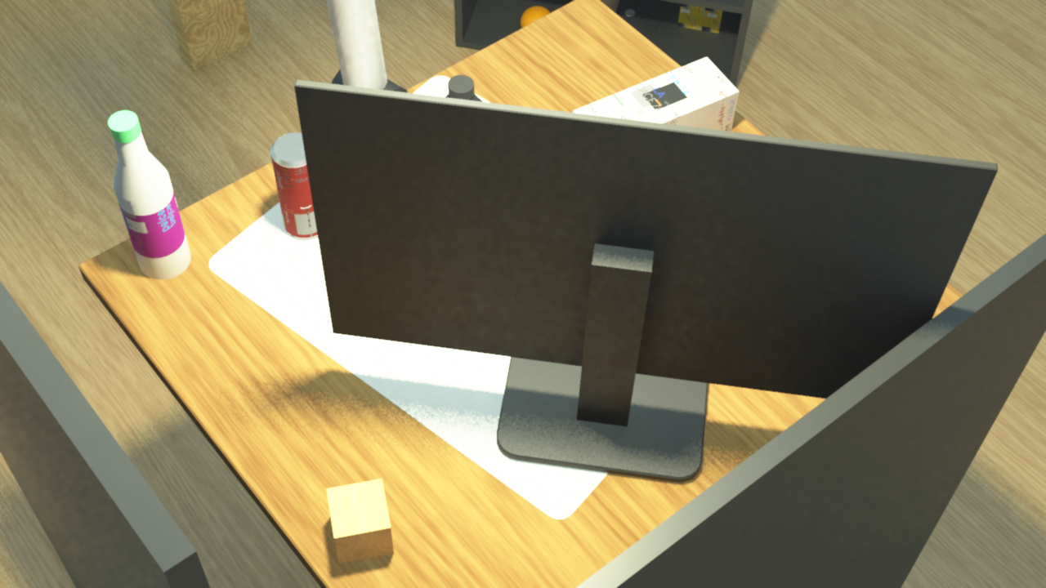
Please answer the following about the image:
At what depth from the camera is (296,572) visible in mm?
2262

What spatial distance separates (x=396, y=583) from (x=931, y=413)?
579 millimetres

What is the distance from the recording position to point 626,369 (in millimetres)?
1379

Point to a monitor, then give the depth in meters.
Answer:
(624, 260), 1.256 meters

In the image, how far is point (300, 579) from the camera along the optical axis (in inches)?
88.76

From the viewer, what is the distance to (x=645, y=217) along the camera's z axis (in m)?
1.230

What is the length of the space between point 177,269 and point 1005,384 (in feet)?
3.167

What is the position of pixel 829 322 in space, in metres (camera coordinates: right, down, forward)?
(0.294, 0.028, 1.313)

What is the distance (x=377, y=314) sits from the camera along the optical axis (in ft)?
4.630

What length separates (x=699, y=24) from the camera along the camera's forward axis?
3037 millimetres

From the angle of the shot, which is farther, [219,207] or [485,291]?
[219,207]

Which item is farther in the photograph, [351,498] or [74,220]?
[74,220]

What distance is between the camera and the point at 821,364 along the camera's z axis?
53.88 inches

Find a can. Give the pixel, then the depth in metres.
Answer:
(293, 185), 1.542 metres

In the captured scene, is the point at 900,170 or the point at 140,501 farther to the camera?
the point at 900,170

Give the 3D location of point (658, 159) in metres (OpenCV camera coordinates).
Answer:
(0.116, -0.115, 1.168)

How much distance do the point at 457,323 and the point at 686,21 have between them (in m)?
1.808

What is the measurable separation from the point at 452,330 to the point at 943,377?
496mm

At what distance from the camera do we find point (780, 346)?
53.34 inches
